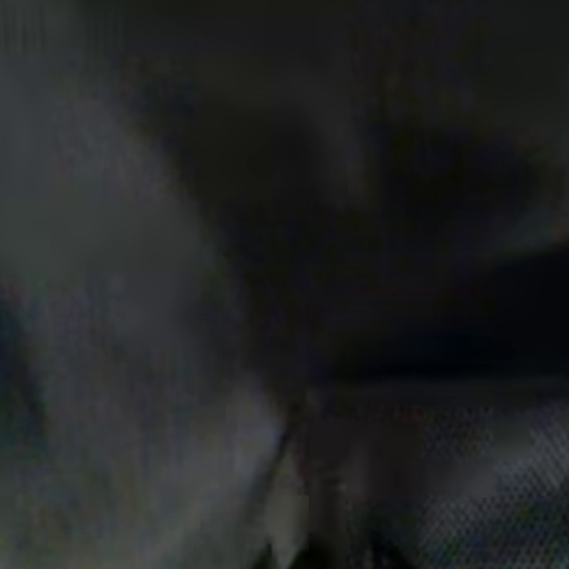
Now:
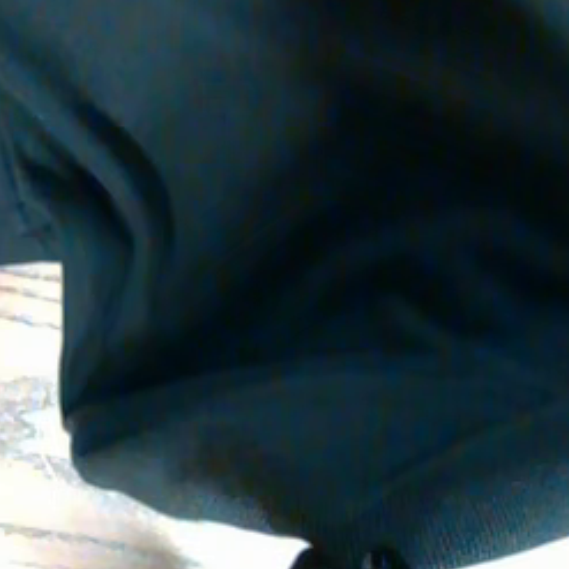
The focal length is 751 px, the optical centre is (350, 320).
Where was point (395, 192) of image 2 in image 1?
[546, 314]
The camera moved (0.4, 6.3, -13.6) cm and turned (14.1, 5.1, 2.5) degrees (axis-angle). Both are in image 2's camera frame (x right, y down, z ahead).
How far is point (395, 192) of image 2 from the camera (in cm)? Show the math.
Same point in image 1: (546, 314)
Lens distortion: small
Corrected for the turn = (546, 314) rotated by (-14.1, -5.1, -2.5) degrees = (484, 493)
Shift in y = 493 - 192 = 301 px
Pixels from centre = 493 - 320 = 173 px
Depth = (focal length * move down - pixels from centre * move ahead) / shift = (751 * 6.3 - 173 * (-13.6)) / 301 = (4731.3 - (-2352.8)) / 301 = 7084.1 / 301 = 23.5 cm
